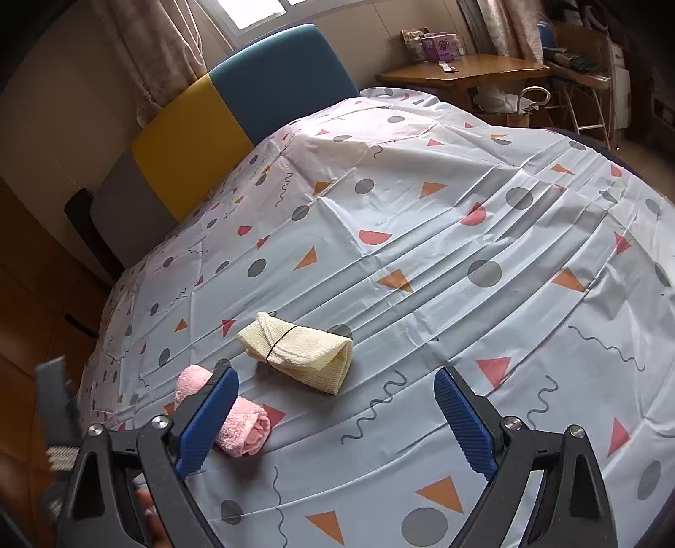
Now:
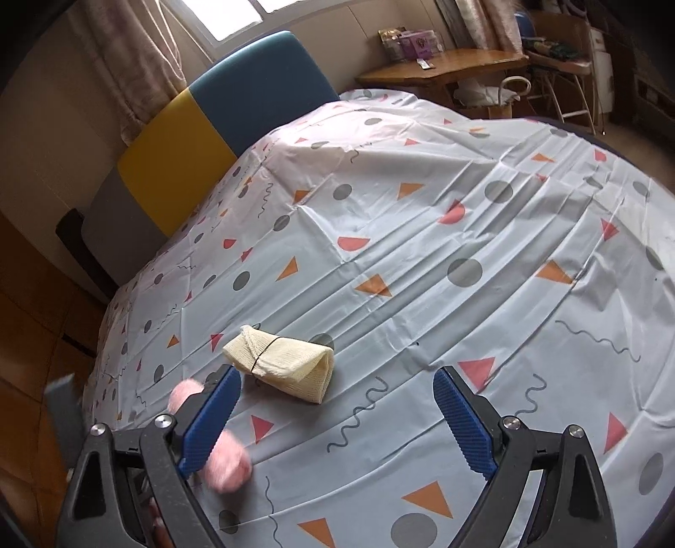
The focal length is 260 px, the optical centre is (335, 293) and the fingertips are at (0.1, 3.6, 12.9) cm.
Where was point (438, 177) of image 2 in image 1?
[461, 179]
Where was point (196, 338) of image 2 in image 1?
[206, 323]
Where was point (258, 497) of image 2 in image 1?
[265, 488]
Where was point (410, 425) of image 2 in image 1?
[426, 419]
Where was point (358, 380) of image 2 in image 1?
[377, 372]
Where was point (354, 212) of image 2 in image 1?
[376, 207]
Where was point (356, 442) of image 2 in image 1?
[371, 434]
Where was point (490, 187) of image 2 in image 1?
[511, 193]
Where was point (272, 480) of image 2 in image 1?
[281, 471]
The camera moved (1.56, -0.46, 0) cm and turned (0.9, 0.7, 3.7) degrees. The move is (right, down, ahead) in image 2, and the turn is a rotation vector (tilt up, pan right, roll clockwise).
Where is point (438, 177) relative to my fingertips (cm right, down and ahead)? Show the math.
Same point in image 1: (461, 179)
Lens distortion: too large to triangulate
Depth by eye ≈ 25.6 cm
Right of the camera ≈ 11.7 cm
Down from the camera ≈ -13.2 cm
Offset = (right, down, depth) - fingertips = (11.7, -13.2, 25.6) - (0.1, 3.6, 12.9) = (11.6, -16.8, 12.7) cm
Would the fingertips close on that exact spot? no
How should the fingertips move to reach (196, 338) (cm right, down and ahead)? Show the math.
Same point in image 1: (206, 323)
Lens distortion: too large to triangulate
Depth by eye ≈ 31.4 cm
Right of the camera ≈ -19.0 cm
Down from the camera ≈ 6.0 cm
Offset = (right, down, depth) - fingertips = (-19.0, 6.0, 31.4) - (0.1, 3.6, 12.9) = (-19.1, 2.4, 18.5) cm
Would the fingertips close on that exact spot? no
